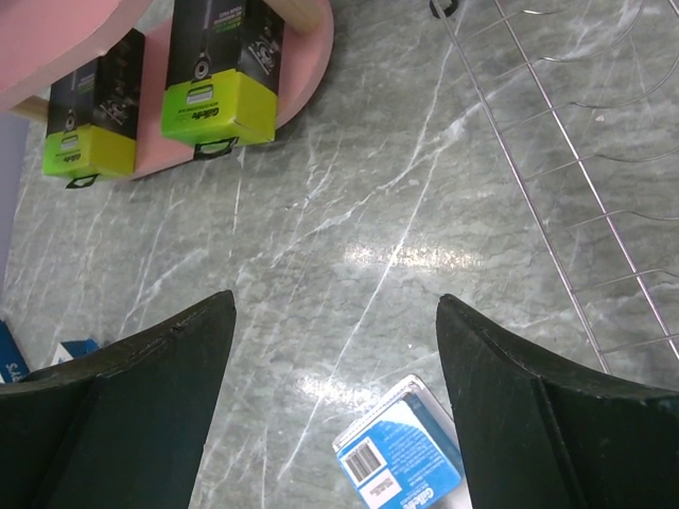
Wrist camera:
closer one? pixel 387,69 / pixel 85,145
Tell me briefly.
Answer: That's pixel 387,69.
depth of pixel 204,191
Give it in mm. A rough figure will do. Tell me briefly.
Answer: 477 millimetres or so.
Say which is nearer to the lens: pixel 57,24 or pixel 246,138. Tell me briefly.
Answer: Pixel 57,24.
What's the depth to pixel 411,339? Give it in mm. A rough figure will do. Tell me briefly.
Answer: Around 341 millimetres.
If I'm looking through this camera, how far away is pixel 225,284? Give it in mm. A rough figure will do. Tell me briefly.
Answer: The camera is 446 millimetres from pixel 225,284.
If you measured straight from pixel 387,69 to pixel 204,191 with a ruler, what would you get? Give it in mm. A rough figure will do. Tell me briefly.
Answer: approx 244 millimetres
